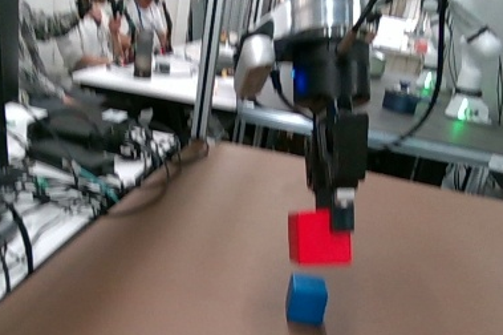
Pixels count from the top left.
Side to side, the width of the blue cube is about six centimetres.
Seen from the camera, the red block lies at a depth of forty-nine centimetres.
The camera is separated from the blue cube by seventy centimetres.
Between the blue cube at (308, 299) and the red block at (320, 237), the distance is twenty-three centimetres.
